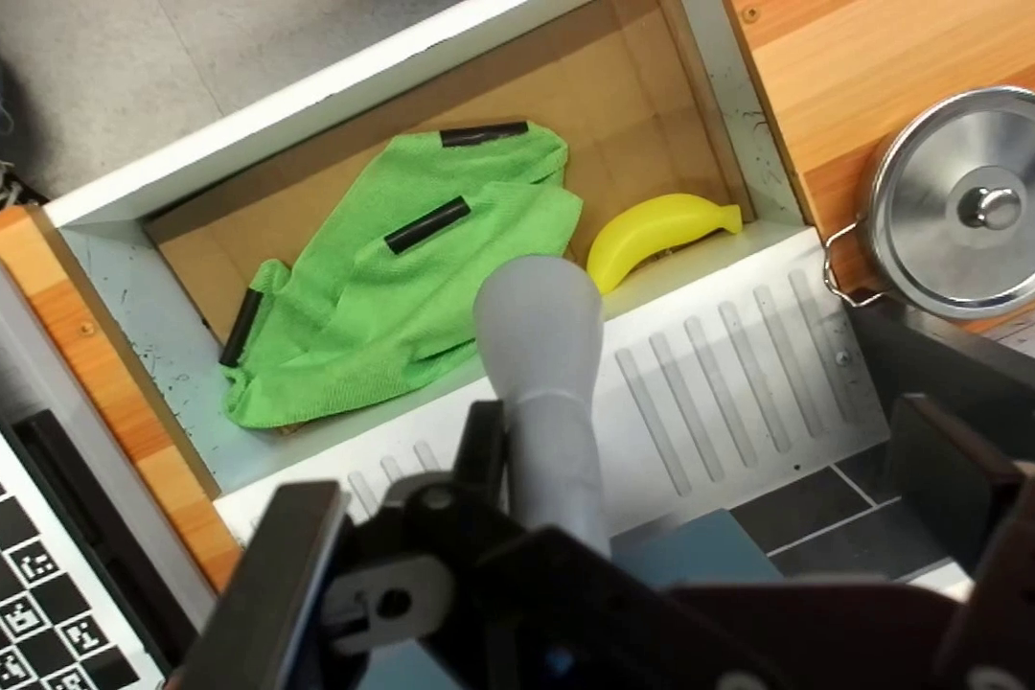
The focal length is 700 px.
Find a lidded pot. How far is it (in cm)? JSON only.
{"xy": [981, 201], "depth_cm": 29.5}
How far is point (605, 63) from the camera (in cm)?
39.5
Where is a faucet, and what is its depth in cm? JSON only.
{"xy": [545, 334], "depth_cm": 18.5}
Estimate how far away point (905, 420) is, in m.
0.154
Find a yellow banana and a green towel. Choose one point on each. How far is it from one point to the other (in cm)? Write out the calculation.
Yellow banana: at (655, 235), depth ≈ 40.3 cm
Green towel: at (430, 268), depth ≈ 40.1 cm
Difference across the image ≈ 13.0 cm
Depth difference = 40.3 - 40.1 = 0.2 cm
Straight-line distance = sqrt(difference across the image^2 + depth difference^2) = sqrt(13.0^2 + 0.2^2) = 13.0 cm
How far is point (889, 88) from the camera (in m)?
0.316
